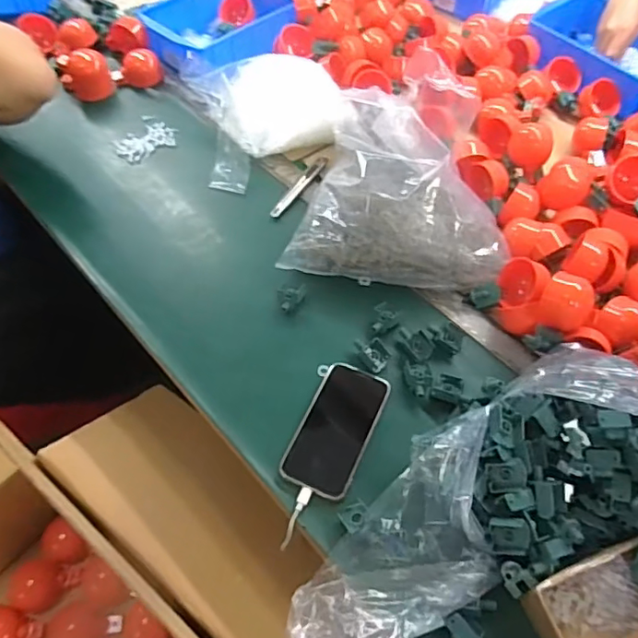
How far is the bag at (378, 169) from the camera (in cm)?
74.5
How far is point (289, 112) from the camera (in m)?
0.834
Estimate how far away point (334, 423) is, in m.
0.599
